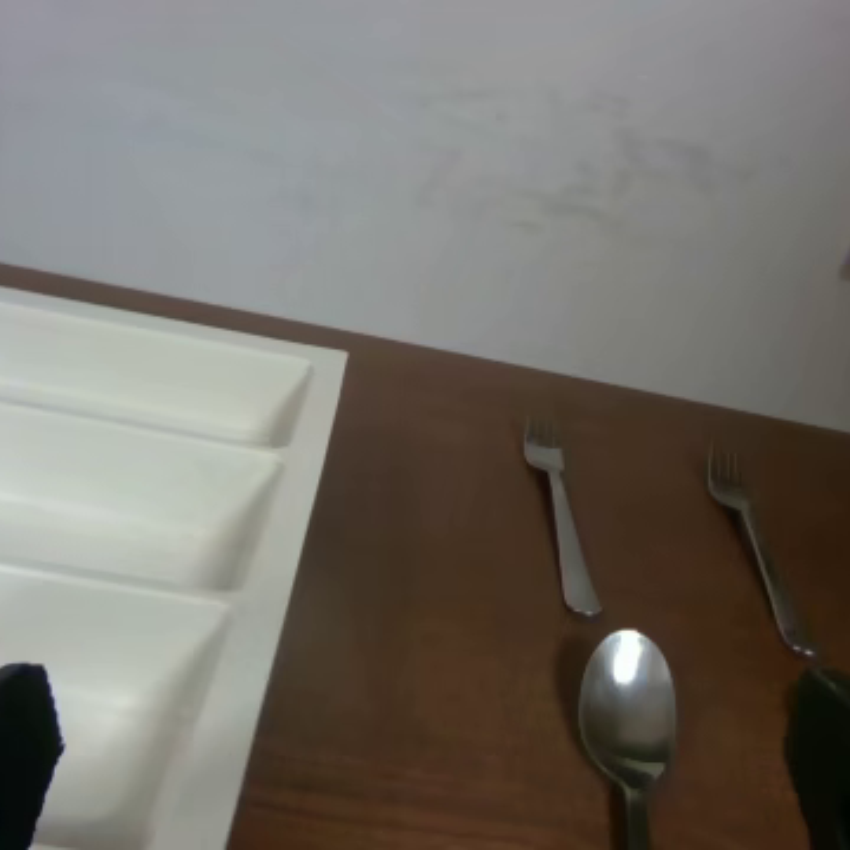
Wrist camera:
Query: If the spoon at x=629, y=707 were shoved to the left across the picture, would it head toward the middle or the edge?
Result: the middle
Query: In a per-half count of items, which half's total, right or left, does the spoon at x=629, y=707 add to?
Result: right
